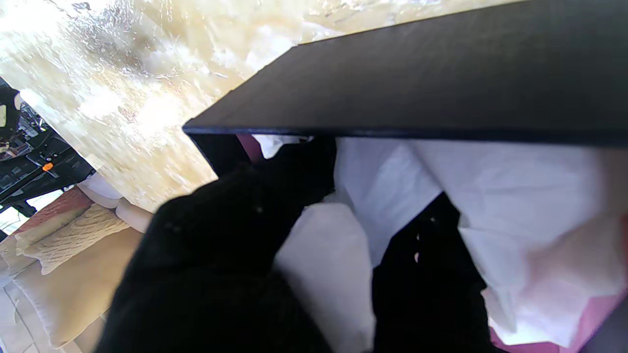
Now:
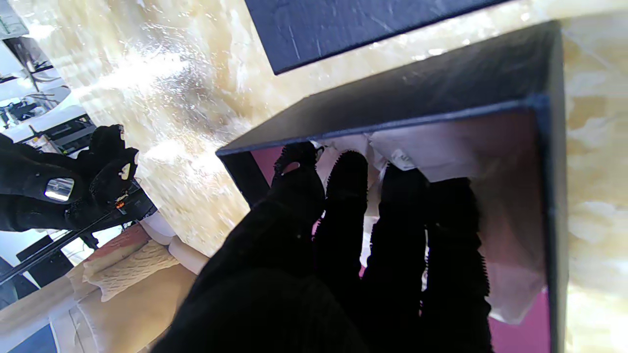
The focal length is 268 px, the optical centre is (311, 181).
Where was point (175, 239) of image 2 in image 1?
[122, 201]
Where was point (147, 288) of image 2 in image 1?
[95, 255]
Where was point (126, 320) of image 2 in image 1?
[74, 292]
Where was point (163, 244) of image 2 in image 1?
[109, 207]
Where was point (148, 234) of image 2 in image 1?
[89, 197]
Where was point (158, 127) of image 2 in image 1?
[70, 63]
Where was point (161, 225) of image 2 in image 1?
[103, 187]
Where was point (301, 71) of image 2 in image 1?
out of view
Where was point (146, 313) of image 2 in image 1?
[97, 281]
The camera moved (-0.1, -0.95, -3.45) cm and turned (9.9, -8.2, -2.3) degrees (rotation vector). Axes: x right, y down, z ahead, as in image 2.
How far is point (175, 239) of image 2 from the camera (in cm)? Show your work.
In image 1: (122, 201)
Lens distortion: small
With the camera's turn undone = (122, 201) rotated by (-9.9, 8.2, 2.3) degrees = (169, 238)
Shift in x = 169 − 175 = -6 px, too small to triangulate
Depth by eye ≈ 81.3 cm
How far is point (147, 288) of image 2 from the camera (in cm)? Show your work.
In image 1: (95, 255)
Lens distortion: small
With the camera's turn undone = (95, 255) rotated by (-9.9, 8.2, 2.3) degrees = (138, 290)
Shift in x = 138 − 147 = -9 px, too small to triangulate
Depth by eye ≈ 62.9 cm
